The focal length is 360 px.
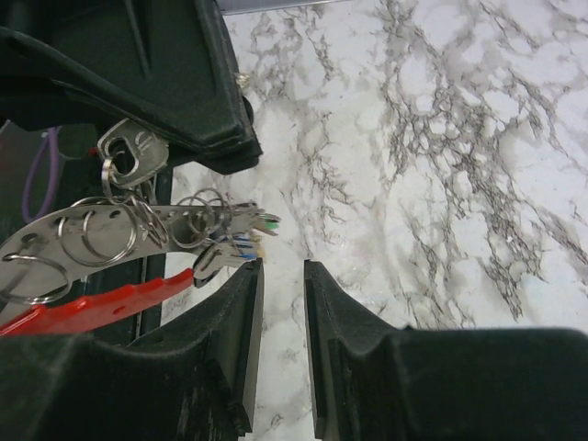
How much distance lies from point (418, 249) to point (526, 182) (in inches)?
6.54

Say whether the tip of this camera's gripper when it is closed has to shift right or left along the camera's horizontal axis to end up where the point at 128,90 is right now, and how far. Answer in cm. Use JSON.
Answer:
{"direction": "left", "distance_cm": 4.5}

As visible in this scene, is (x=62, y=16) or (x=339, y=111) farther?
(x=339, y=111)

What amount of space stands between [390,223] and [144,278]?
0.300 m

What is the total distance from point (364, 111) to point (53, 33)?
43.3 cm

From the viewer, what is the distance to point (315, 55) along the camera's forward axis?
56.1 cm

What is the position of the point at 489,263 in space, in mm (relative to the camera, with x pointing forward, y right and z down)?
(397, 214, 45)

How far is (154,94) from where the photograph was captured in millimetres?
105

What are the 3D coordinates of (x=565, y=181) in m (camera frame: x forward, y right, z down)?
(0.434, 0.328, -0.051)

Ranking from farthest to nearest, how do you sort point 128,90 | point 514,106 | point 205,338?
point 514,106 > point 128,90 > point 205,338

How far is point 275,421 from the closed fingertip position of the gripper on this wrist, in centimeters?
26.3

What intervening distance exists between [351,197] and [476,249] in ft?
0.508

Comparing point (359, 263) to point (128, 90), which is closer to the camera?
point (128, 90)

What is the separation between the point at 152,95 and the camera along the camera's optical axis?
10.5 cm

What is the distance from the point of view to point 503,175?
1.455 ft

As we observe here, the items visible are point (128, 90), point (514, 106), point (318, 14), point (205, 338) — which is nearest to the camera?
point (205, 338)

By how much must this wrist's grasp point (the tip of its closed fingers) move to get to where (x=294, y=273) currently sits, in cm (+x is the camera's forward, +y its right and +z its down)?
(26.1, 0.3, 3.7)

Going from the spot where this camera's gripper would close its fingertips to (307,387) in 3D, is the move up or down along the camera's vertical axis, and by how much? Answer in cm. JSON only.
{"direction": "down", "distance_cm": 14.4}

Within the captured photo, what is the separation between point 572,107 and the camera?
48.1 cm

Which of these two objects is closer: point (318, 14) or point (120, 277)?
point (120, 277)

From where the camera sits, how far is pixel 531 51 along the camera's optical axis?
0.530 meters

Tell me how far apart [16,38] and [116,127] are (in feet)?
0.118

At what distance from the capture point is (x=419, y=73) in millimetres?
528

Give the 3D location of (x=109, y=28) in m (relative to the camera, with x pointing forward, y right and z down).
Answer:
(0.117, -0.061, -0.064)

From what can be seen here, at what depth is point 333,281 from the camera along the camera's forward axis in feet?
0.376

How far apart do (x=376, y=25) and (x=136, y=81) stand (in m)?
0.577

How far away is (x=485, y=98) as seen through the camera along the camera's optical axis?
49.8 centimetres
